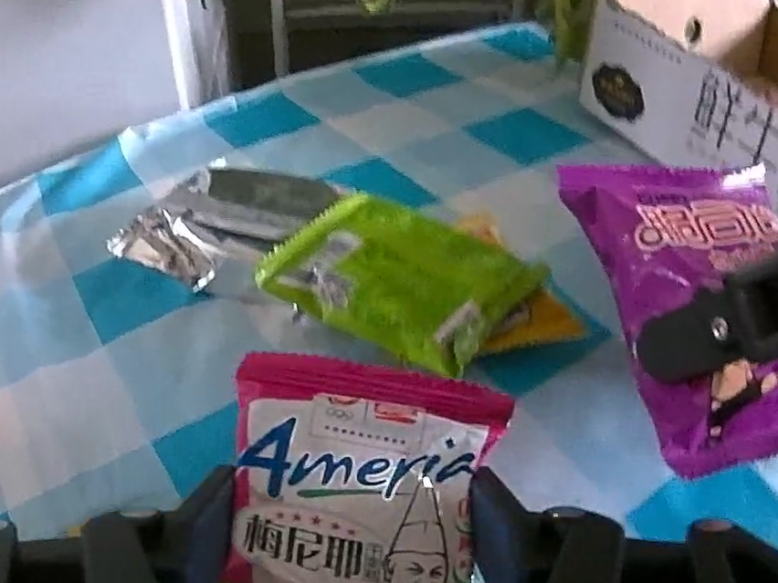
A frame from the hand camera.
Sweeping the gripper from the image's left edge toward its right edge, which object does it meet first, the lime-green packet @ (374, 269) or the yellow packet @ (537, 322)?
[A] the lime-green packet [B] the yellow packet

A

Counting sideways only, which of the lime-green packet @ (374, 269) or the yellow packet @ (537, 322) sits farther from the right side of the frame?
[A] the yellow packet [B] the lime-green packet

B

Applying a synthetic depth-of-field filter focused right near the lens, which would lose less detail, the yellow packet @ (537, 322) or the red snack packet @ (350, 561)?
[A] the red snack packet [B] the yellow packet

A

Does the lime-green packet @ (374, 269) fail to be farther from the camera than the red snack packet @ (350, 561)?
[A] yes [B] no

B

